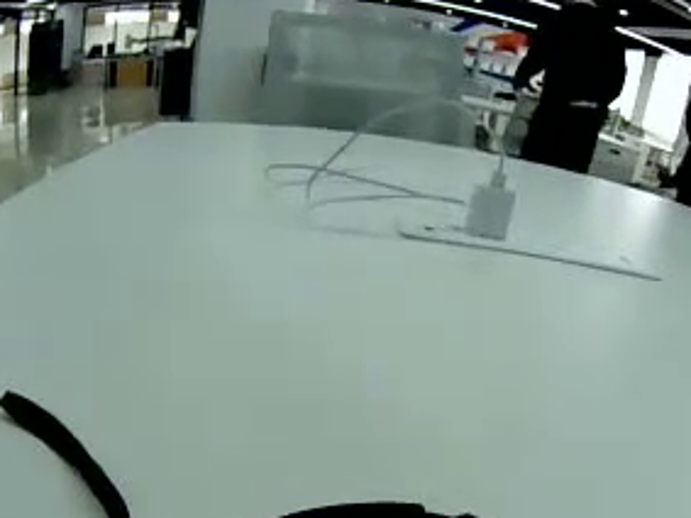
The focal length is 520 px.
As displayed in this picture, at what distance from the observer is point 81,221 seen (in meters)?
0.45

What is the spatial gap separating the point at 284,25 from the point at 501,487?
1.10 metres

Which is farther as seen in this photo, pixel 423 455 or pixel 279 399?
pixel 279 399

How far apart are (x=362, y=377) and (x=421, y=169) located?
0.56 m

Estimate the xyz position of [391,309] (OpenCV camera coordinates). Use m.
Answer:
(0.031, 0.033, 0.345)

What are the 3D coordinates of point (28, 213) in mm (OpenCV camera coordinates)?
(-330, -63, 465)

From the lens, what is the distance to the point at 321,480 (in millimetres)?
198

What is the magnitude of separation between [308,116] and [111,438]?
0.98 m

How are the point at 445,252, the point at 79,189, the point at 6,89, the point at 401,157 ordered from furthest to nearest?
1. the point at 6,89
2. the point at 401,157
3. the point at 79,189
4. the point at 445,252

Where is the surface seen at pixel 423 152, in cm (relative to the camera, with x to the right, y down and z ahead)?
(13.8, -19.8, 92.6)

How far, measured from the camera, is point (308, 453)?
0.21m

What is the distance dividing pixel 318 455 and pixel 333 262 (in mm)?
212

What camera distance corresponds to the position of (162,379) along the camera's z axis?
0.813 ft

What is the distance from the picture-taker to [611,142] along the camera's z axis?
2951 millimetres

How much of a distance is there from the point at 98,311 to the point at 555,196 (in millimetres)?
695

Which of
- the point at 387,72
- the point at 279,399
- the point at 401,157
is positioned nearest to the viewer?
the point at 279,399

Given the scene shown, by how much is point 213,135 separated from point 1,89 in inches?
217.04

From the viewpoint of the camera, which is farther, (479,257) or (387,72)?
(387,72)

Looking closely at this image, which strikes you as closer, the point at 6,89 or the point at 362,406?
the point at 362,406

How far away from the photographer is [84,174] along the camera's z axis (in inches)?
23.82

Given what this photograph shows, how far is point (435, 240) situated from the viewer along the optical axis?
19.06 inches

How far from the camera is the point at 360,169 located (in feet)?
2.36

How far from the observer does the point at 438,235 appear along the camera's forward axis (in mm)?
492
